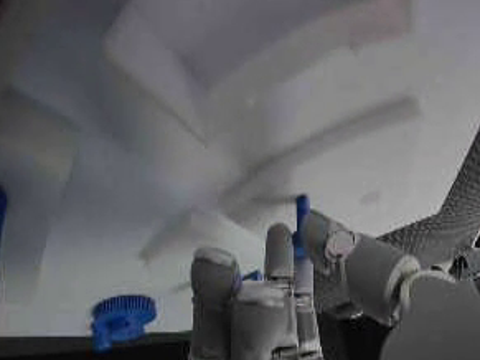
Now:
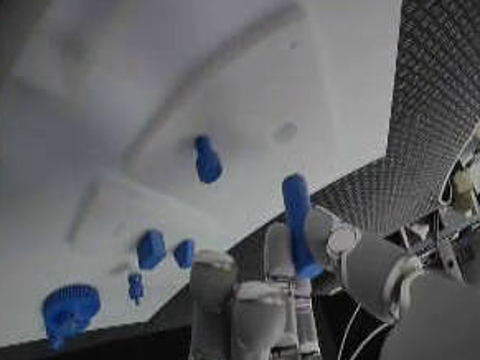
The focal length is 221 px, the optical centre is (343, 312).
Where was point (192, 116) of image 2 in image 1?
[301, 177]
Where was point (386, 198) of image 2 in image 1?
[427, 245]
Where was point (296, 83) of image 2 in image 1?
[391, 162]
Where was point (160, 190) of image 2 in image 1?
[247, 231]
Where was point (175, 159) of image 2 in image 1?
[272, 209]
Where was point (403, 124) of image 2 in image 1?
[458, 191]
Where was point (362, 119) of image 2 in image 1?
[429, 189]
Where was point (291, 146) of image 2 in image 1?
[368, 207]
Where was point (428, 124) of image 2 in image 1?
[478, 191]
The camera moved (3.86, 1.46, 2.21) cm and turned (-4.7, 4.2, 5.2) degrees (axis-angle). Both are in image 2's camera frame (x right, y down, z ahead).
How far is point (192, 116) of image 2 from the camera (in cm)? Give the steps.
In image 1: (301, 177)
Lens distortion: too large to triangulate
Depth by eye ≈ 7.6 cm
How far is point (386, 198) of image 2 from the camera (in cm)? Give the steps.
In image 1: (427, 245)
Lens distortion: too large to triangulate
Depth by eye ≈ 34.6 cm
